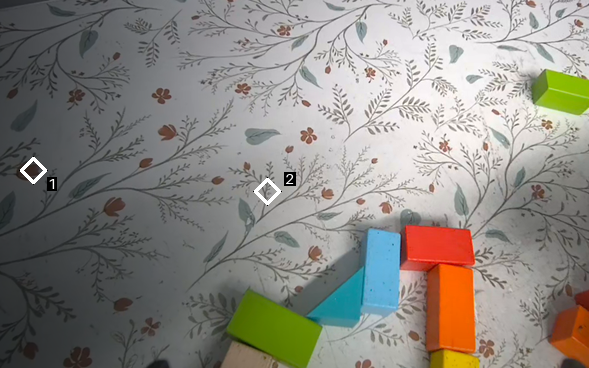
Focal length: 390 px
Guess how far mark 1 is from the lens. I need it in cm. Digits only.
35.4
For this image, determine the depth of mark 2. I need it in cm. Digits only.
35.4
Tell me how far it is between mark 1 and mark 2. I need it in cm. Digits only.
18.4
